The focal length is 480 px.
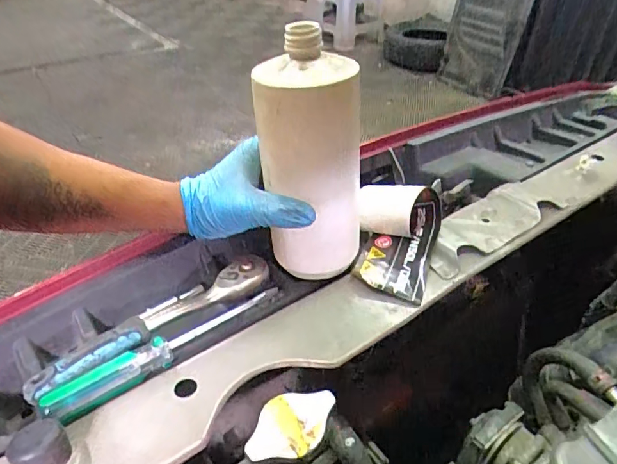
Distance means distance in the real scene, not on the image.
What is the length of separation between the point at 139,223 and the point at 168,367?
140 mm

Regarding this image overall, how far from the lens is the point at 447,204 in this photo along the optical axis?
1.775 ft

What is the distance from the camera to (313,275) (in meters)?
0.430

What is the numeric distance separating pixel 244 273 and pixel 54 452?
0.189 m

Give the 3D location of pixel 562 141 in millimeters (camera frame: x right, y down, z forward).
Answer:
(362, -129, 685)

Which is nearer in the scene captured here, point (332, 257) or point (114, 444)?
point (114, 444)

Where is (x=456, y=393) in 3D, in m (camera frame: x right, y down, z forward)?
(0.181, 0.197, 0.587)

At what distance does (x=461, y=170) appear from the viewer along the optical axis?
2.033 ft

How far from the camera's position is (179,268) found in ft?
1.441

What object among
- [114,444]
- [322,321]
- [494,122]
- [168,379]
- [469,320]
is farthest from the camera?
[494,122]

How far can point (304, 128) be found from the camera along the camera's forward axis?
36.4 centimetres

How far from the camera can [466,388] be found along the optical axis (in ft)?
1.928

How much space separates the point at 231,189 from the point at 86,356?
0.546ft

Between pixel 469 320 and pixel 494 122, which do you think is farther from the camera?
pixel 494 122

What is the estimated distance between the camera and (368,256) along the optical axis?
0.461 metres

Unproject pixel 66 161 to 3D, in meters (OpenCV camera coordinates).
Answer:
(-0.200, -0.058, 0.396)

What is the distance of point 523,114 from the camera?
72.2cm

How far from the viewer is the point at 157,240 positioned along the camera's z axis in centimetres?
44.1

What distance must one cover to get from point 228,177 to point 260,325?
12.6cm

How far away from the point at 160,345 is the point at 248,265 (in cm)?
10.4

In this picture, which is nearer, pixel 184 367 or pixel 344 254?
pixel 184 367

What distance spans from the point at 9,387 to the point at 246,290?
0.191 meters

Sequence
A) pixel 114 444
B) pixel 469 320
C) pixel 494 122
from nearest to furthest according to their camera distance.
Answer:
1. pixel 114 444
2. pixel 469 320
3. pixel 494 122
